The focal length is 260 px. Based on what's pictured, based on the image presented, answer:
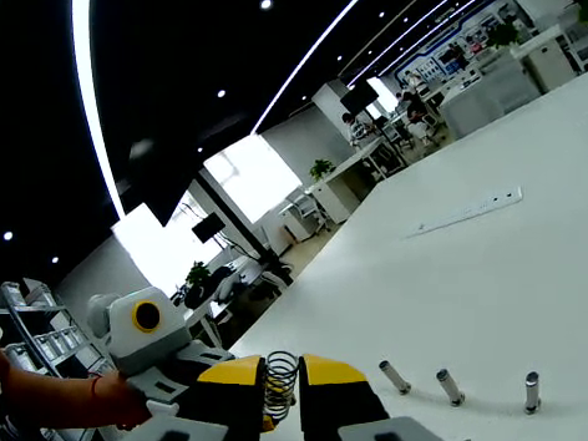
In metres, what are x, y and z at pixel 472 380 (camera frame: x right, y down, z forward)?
(0.187, 0.160, 0.186)

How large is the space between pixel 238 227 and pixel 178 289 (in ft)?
11.537

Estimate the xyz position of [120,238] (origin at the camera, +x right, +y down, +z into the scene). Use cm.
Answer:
(-307.0, 28.5, 392.2)

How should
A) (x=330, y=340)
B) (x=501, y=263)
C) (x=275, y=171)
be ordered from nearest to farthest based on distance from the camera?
(x=501, y=263), (x=330, y=340), (x=275, y=171)

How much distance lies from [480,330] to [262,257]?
93.2 centimetres

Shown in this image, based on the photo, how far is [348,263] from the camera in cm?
71.3

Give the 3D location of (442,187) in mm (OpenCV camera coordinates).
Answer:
(422, -98, 658)

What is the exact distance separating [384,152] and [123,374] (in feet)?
14.468

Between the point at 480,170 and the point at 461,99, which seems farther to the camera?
the point at 461,99

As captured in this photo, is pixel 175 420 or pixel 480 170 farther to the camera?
pixel 480 170

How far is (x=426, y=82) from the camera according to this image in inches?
198.89

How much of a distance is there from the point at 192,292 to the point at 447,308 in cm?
223.8

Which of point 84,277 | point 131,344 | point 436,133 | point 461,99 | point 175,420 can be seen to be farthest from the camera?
point 436,133

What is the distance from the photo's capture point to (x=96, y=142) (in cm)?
188.7

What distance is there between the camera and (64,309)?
226.5 cm

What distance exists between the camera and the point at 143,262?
13.077ft

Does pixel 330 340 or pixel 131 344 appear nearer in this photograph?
pixel 131 344

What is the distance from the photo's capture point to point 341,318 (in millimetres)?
492

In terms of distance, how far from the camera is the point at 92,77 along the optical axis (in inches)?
52.05

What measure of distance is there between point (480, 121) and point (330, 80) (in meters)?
5.639

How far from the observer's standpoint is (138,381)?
15.0 centimetres

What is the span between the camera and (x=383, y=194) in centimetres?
105.3

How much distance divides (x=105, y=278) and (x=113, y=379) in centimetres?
468.2
